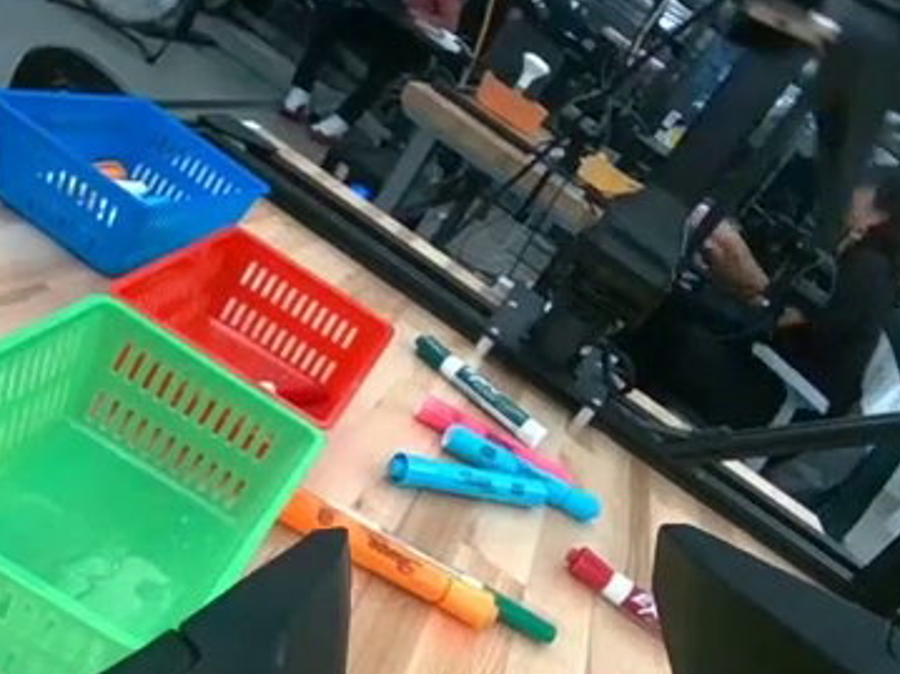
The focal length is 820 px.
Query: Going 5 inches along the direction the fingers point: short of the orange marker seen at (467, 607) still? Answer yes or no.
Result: yes
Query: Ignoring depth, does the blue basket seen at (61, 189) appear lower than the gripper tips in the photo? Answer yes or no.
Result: no
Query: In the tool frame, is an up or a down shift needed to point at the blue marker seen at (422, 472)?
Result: down
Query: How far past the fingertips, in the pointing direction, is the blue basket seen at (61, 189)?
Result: 14.3 inches
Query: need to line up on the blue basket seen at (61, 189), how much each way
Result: 8.6 inches to the left; 1.0 inches up
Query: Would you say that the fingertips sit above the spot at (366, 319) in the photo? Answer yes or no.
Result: no
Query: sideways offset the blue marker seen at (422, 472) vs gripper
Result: 0.8 inches to the left
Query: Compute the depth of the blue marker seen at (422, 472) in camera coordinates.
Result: 18.3 inches
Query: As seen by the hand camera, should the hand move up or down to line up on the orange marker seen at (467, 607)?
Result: down
